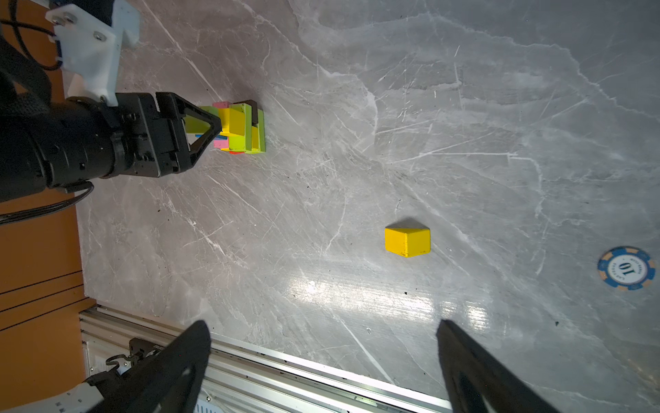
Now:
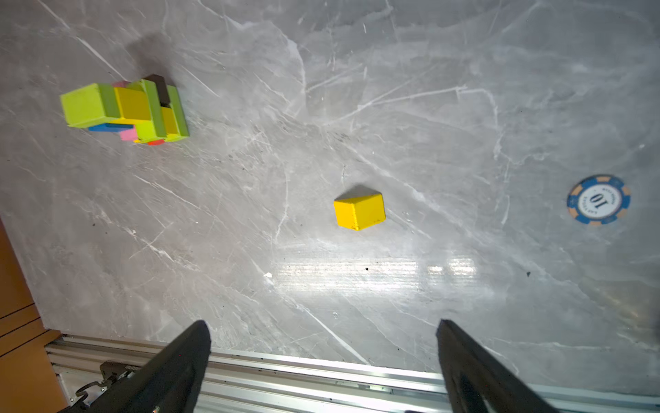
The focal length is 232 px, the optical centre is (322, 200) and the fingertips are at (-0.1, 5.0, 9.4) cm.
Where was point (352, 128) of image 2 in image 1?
[412, 170]
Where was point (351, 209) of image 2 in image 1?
[403, 237]
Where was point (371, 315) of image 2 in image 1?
[403, 336]
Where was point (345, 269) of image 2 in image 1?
[385, 290]
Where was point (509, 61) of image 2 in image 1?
[556, 140]
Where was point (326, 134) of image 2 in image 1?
[387, 170]
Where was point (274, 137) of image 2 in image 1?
[341, 165]
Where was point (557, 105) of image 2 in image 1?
[594, 182]
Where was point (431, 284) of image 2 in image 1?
[464, 317]
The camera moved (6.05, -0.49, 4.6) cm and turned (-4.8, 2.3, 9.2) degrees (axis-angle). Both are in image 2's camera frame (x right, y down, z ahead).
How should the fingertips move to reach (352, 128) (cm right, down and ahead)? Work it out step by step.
Same point in image 1: (412, 170)
Lens distortion: small
With the camera's turn undone = (412, 170) rotated by (4.8, -2.3, -9.2) degrees = (395, 137)
Shift in x = 395 - 352 = 43 px
Pixels from centre = 395 - 322 = 73 px
Depth = (focal length · move right - pixels from centre · move ahead) / shift = (232 · 6.05 - 73 · 4.6) / 43 = (1403.6 - 335.8) / 43 = 1067.8 / 43 = 24.8 cm
Right of the camera ≈ 3.2 cm
Down from the camera ≈ -7.2 cm
From the fingertips = (right, down, depth) - fingertips = (3.2, -7.2, 24.8) - (-0.1, 5.0, 9.4) = (3.3, -12.2, 15.4) cm
Between the fingers? no
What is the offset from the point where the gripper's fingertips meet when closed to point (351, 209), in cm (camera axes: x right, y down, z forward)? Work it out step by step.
Same point in image 1: (403, 237)
Lens distortion: small
With the camera's turn undone = (403, 237) rotated by (4.8, -2.3, -9.2) degrees = (395, 205)
Shift in x = 395 - 351 = 44 px
Pixels from centre = 395 - 322 = 73 px
Depth = (focal length · move right - pixels from centre · move ahead) / shift = (232 · 6.05 - 73 · 4.6) / 44 = (1403.6 - 335.8) / 44 = 1067.8 / 44 = 24.3 cm
Right of the camera = (x - centre x) · depth / focal length = (351 - 322) · 24.3 / 232 = 3.0 cm
Down from the camera = (y - centre y) · depth / focal length = (209 - 200) · 24.3 / 232 = 0.9 cm
From the fingertips = (right, down, depth) - fingertips = (3.0, 0.9, 24.3) - (-0.1, 5.0, 9.4) = (3.1, -4.1, 14.9) cm
Between the fingers? no
